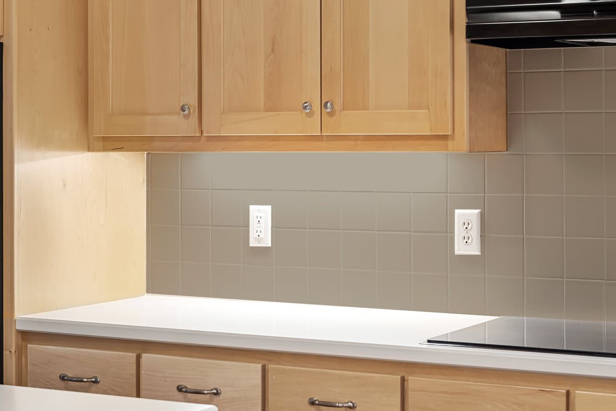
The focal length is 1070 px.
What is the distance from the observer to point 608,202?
9.39 ft

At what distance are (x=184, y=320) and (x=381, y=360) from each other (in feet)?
2.17

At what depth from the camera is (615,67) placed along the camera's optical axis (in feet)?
9.29

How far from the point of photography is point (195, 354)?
279cm

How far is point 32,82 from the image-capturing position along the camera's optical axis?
3.01m

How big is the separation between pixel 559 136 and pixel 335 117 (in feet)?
2.01

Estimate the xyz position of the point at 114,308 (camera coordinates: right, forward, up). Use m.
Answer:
(-0.58, 3.22, -0.31)

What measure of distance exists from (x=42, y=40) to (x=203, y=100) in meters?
0.50

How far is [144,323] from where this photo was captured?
2.90m

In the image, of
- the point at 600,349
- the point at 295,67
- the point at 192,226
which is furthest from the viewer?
the point at 192,226

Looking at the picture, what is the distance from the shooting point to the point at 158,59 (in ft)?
10.0

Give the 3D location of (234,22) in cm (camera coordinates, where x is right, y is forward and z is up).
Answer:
(-20, 294, 50)

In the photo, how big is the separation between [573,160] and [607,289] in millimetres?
353

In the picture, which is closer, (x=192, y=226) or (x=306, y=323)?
(x=306, y=323)

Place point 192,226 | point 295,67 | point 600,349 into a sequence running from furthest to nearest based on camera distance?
point 192,226
point 295,67
point 600,349

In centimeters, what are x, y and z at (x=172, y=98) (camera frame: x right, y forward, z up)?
(-38, 304, 30)

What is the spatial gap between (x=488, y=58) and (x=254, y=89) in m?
0.63

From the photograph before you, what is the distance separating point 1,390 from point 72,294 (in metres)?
1.13

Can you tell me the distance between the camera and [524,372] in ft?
7.83

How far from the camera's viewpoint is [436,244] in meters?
3.08

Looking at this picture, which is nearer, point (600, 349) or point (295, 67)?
point (600, 349)

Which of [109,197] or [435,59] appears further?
[109,197]

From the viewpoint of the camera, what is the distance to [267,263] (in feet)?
10.9
